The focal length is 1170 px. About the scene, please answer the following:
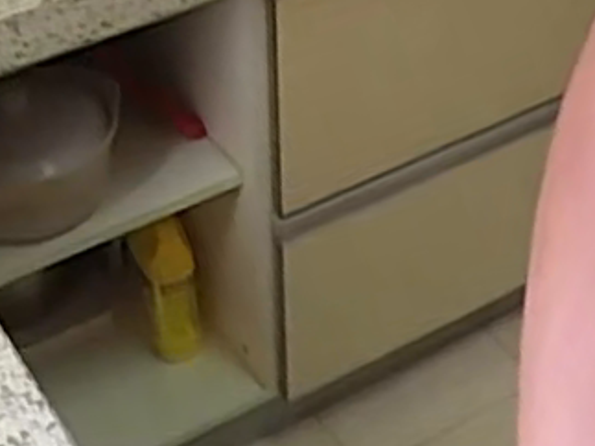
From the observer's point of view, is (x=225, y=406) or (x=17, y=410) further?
(x=225, y=406)

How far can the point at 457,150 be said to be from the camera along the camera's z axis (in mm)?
1383

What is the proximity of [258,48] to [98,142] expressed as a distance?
0.202m

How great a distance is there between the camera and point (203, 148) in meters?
1.272

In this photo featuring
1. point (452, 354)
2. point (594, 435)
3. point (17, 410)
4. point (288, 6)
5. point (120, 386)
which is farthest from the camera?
point (452, 354)

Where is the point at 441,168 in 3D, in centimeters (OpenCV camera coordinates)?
(16.7, -6.3, 138.8)

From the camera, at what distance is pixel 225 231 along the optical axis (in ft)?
4.587

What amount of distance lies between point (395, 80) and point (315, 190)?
145 mm

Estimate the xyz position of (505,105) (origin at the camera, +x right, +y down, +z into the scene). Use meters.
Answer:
(0.241, -0.136, 1.389)

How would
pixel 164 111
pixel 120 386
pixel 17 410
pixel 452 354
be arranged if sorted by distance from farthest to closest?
pixel 452 354 → pixel 120 386 → pixel 164 111 → pixel 17 410

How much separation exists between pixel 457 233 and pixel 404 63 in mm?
304

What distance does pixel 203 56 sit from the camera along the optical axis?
1.203 meters

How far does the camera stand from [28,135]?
1.116m

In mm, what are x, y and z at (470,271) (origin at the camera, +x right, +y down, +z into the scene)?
(225, 64, 1547)

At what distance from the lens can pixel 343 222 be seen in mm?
1345

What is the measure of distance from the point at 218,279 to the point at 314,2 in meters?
0.438

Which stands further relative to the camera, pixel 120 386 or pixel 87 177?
pixel 120 386

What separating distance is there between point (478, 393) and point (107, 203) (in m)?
0.628

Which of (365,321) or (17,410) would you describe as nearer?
(17,410)

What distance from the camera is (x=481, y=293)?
159.2 cm

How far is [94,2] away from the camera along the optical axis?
94.3cm

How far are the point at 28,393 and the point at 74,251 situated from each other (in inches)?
23.20

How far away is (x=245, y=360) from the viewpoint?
4.833 feet
